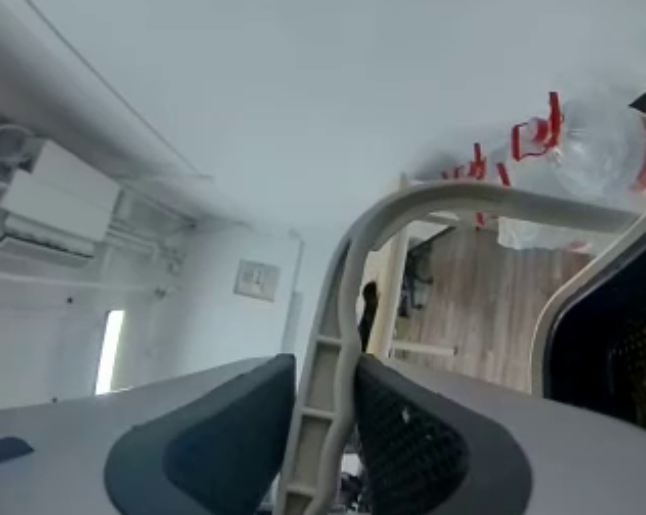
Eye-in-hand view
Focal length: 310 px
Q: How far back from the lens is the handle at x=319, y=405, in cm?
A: That's 10.6 centimeters.
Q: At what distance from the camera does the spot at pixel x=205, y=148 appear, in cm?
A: The spot at pixel x=205, y=148 sits about 155.0 centimeters away.
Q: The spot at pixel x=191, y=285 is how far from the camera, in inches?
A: About 139.8 inches from the camera.
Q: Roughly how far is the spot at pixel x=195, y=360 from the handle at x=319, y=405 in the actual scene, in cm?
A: It comes to 389.9 centimeters.
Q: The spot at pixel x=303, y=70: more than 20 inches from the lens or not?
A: Yes.
